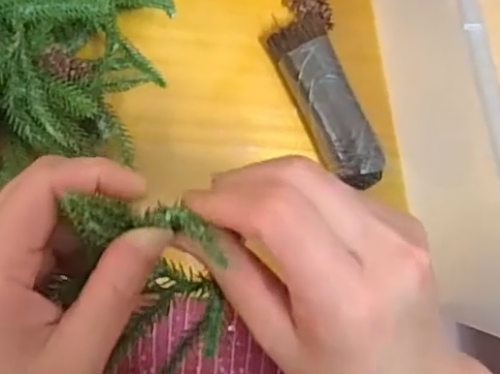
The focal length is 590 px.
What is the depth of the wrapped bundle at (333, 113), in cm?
37.9
